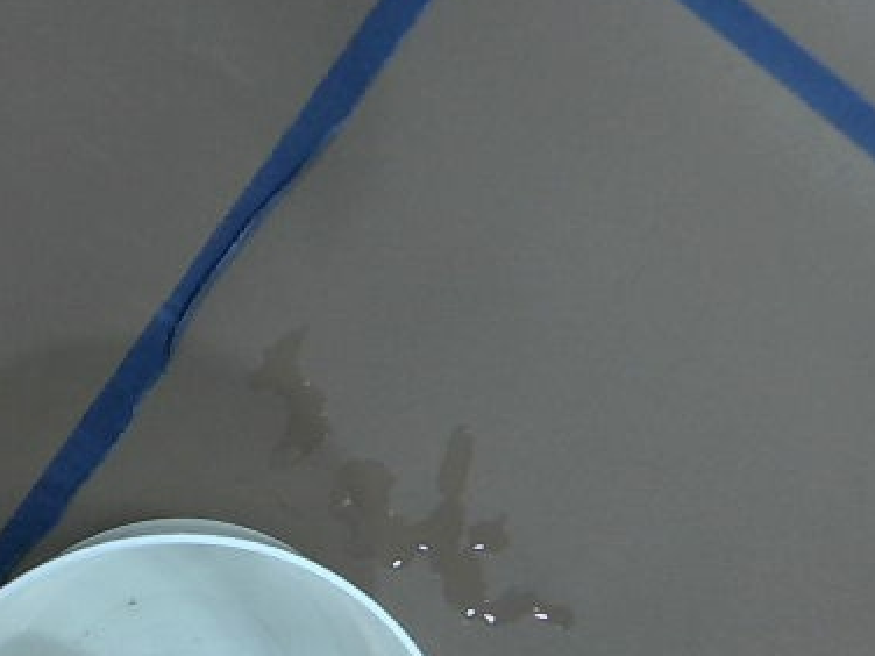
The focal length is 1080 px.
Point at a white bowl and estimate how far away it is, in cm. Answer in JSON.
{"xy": [185, 645], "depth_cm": 26.4}
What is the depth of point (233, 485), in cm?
26.3
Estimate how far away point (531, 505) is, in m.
0.271
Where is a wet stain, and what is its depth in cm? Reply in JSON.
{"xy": [278, 373], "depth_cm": 26.0}
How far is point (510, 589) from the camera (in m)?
0.273
